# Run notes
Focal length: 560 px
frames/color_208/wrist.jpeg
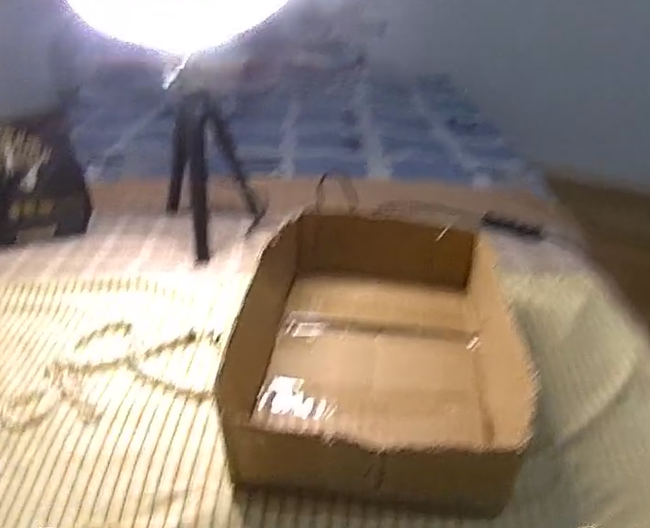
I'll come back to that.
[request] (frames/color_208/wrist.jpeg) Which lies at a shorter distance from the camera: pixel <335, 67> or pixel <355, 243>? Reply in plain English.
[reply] Of pixel <335, 67> and pixel <355, 243>, the shallower in depth is pixel <355, 243>.
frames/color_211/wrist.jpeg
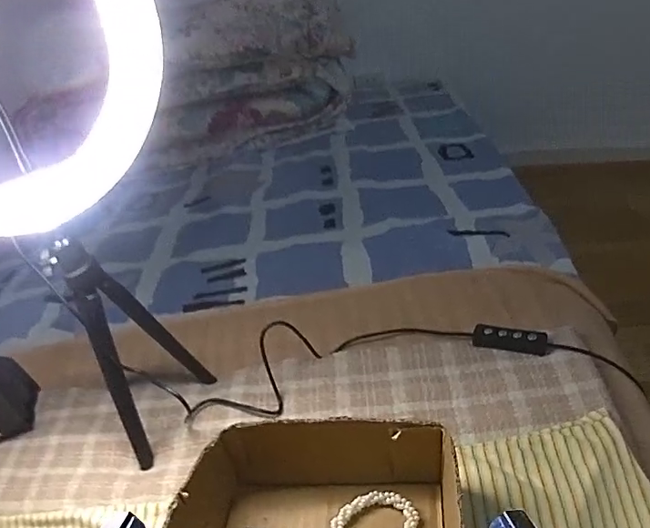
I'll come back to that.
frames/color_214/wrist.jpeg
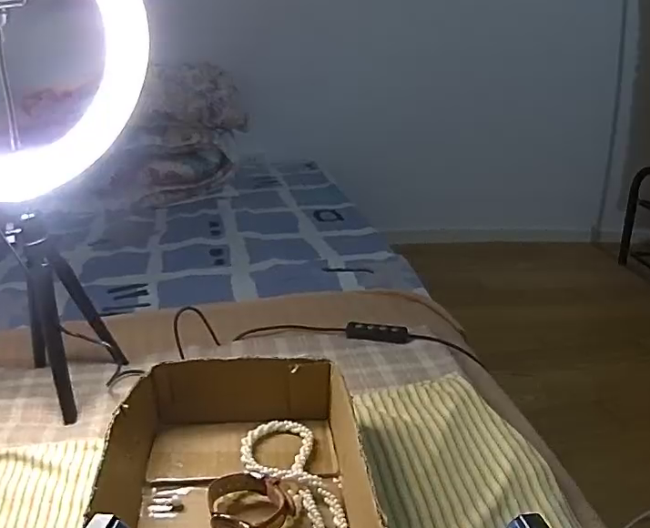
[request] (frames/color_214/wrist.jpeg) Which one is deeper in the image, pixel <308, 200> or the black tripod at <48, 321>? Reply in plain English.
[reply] From the camera's viewpoint, the farther of the black tripod at <48, 321> and pixel <308, 200> is pixel <308, 200>.
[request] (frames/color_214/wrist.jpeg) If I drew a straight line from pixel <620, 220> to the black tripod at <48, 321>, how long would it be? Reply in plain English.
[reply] The direct distance between pixel <620, 220> and the black tripod at <48, 321> works out to 84.6 in.
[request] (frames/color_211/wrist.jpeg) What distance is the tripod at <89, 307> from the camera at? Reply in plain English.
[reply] The distance between the lens and the tripod at <89, 307> is 16.8 in.
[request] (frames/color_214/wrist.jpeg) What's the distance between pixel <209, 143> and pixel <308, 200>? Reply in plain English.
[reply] The Euclidean distance from pixel <209, 143> to pixel <308, 200> measures 10.3 in.
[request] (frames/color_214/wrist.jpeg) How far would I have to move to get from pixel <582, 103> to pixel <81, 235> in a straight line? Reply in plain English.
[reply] The real-world distance between pixel <582, 103> and pixel <81, 235> is approximately 67.6 in.
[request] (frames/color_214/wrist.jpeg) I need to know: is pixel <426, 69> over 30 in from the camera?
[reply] yes
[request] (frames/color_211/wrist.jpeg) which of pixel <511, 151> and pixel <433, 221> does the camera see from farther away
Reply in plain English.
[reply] Checking pixel <511, 151> against pixel <433, 221>, the farther from the camera turns out to be pixel <511, 151>.
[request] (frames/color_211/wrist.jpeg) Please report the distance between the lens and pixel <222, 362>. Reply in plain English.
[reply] Pixel <222, 362> sits 21.4 in from the camera.
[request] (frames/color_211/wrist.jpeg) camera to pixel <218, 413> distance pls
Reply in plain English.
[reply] The distance between the lens and pixel <218, 413> is 19.0 in.
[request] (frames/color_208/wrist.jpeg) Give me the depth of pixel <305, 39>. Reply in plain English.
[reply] Relative to the camera, pixel <305, 39> sits at a depth of 47.4 in.
